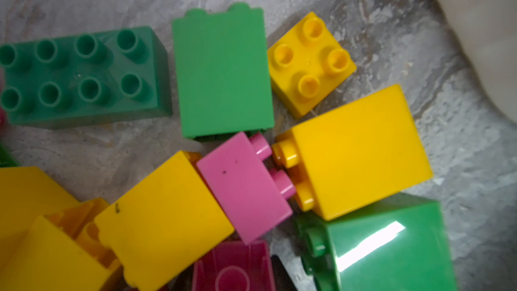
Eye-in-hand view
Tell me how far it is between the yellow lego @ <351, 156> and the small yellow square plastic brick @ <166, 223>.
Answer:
Approx. 2.6 in.
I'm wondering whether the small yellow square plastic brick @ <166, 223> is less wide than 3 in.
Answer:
Yes.
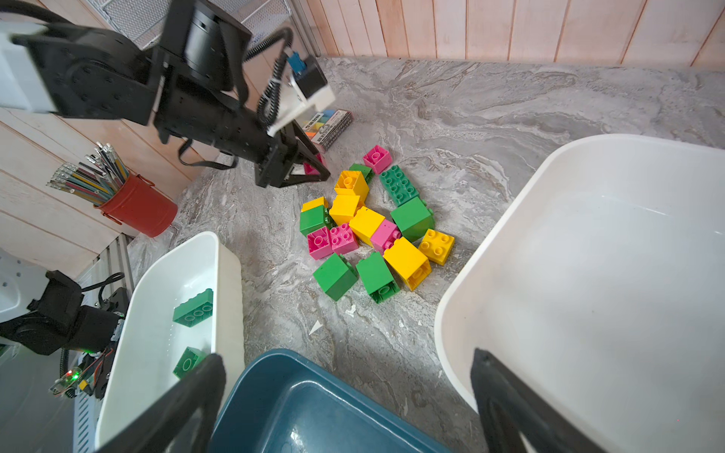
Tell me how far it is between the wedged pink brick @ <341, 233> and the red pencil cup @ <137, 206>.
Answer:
Approx. 18.8 in.
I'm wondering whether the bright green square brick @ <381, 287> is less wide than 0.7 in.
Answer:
No.
